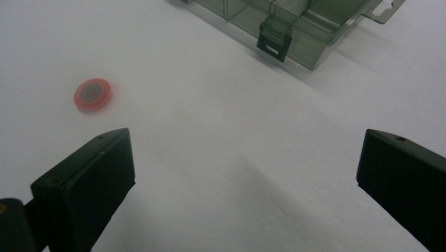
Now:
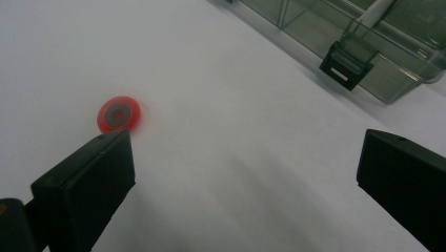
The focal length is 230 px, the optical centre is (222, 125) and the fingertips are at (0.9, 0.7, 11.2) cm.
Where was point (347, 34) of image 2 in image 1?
[269, 15]
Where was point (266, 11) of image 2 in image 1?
[215, 7]
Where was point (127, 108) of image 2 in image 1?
[100, 88]
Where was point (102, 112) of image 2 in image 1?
[79, 92]
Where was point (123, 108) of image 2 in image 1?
[96, 88]
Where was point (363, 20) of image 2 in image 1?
[278, 3]
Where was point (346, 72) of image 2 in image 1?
[276, 47]
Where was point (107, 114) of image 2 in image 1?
[83, 93]
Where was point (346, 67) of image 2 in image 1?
[274, 42]
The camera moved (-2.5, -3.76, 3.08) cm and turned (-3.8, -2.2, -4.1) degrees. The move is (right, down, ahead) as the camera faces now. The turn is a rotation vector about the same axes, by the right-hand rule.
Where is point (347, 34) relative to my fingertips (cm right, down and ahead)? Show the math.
Same point in image 1: (269, 15)
Lens distortion: small
Corrected for the turn = (269, 15) rotated by (3.8, 2.2, 4.1) degrees = (289, -1)
Shift in x = 289 − 347 = -58 px
Pixels from centre = 289 − 222 = 67 px
Depth = (focal length × move right − pixels from centre × move ahead) / shift = (230 × (-2.5) − 67 × 3.08) / (-58) = (-575 − 206.36) / (-58) = -781.36 / (-58) = 13.5 cm
Right of the camera ≈ 7.4 cm
Down from the camera ≈ -5.5 cm
From the fingertips = (right, down, depth) − fingertips = (7.4, -5.5, 13.5) − (0.9, 0.7, 11.2) = (6.5, -6.2, 2.3) cm
Would closing now pinch that exact spot? no
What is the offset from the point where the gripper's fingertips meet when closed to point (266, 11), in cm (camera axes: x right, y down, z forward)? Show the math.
Same point in image 1: (215, 7)
Lens distortion: small
Corrected for the turn = (215, 7) rotated by (3.8, 2.2, 4.1) degrees = (233, -13)
Shift in x = 233 − 266 = -33 px
Pixels from centre = 233 − 222 = 11 px
Depth = (focal length × move right − pixels from centre × move ahead) / shift = (230 × (-2.5) − 11 × 3.08) / (-33) = (-575 − 33.88) / (-33) = -608.88 / (-33) = 18.5 cm
Right of the camera = (x − centre x) × depth / focal length = (266 − 222) × 18.5 / 230 = 3.5 cm
Down from the camera = (y − centre y) × depth / focal length = (11 − 125) × 18.5 / 230 = -9.2 cm
From the fingertips = (right, down, depth) − fingertips = (3.5, -9.2, 18.5) − (0.9, 0.7, 11.2) = (2.6, -9.9, 7.3) cm
Would closing now pinch that exact spot? no
